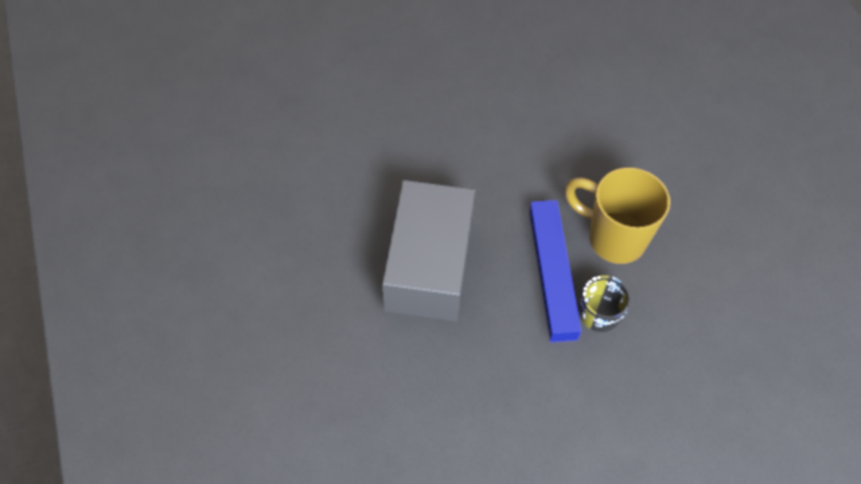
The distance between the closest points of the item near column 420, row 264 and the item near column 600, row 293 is 12.0 cm.
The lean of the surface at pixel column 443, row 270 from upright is 90°.
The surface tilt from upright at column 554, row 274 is 90°.
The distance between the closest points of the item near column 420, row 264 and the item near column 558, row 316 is 6.3 cm.
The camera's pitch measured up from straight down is 30°.
